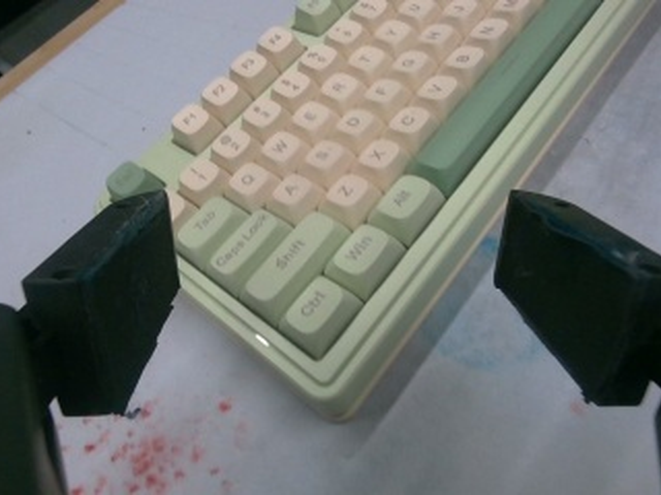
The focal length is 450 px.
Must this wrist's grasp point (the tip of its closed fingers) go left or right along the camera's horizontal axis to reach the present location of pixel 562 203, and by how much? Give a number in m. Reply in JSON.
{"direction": "right", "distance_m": 0.048}

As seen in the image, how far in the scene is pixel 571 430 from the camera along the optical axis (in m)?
0.127

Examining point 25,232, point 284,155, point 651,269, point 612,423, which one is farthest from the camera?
point 25,232

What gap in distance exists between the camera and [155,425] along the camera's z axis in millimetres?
160

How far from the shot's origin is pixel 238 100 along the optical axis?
0.198m

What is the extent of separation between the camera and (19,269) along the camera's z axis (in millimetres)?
228

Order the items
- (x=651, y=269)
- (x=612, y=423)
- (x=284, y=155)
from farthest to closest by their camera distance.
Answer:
1. (x=284, y=155)
2. (x=612, y=423)
3. (x=651, y=269)

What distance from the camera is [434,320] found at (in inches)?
6.10

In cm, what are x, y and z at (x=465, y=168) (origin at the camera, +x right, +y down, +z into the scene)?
(4.7, -2.8, 15.9)

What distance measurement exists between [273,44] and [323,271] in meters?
0.120

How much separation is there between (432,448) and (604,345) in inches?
2.85

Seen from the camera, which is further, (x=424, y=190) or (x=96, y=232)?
(x=424, y=190)

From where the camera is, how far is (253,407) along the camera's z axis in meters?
0.155

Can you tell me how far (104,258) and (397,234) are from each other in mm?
95

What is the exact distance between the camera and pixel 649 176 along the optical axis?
16.3 cm

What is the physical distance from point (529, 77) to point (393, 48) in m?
0.058

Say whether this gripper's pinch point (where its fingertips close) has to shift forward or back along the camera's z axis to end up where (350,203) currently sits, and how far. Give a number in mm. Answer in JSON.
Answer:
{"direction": "forward", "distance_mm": 46}

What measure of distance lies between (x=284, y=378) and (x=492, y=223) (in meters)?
0.093

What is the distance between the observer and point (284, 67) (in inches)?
8.17

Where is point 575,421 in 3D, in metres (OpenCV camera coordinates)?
(0.069, 0.049, 0.128)

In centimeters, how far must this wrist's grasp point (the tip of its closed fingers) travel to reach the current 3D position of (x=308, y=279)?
4.2

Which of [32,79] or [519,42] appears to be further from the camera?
[32,79]

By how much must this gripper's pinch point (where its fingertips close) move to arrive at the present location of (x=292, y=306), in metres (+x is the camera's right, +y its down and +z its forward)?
(-0.013, 0.023, 0.036)

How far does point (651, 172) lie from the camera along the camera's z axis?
0.536ft

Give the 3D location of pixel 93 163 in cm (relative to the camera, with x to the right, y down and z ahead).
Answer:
(-14.1, -5.0, 26.1)

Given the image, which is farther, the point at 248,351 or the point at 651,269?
the point at 248,351

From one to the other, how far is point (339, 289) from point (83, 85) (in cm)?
29.0
